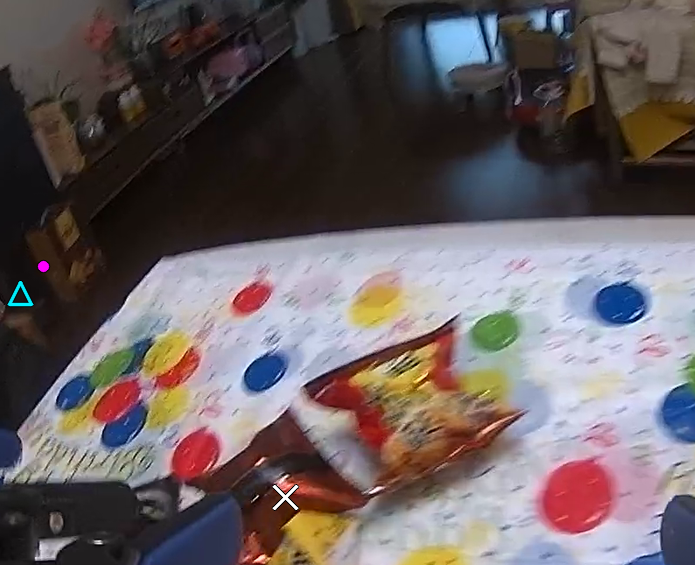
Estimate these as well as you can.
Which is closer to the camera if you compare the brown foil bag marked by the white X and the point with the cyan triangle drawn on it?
The brown foil bag marked by the white X.
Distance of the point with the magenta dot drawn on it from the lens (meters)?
Approximately 2.3 m.
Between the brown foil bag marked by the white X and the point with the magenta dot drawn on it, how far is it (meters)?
Approximately 2.2 m.
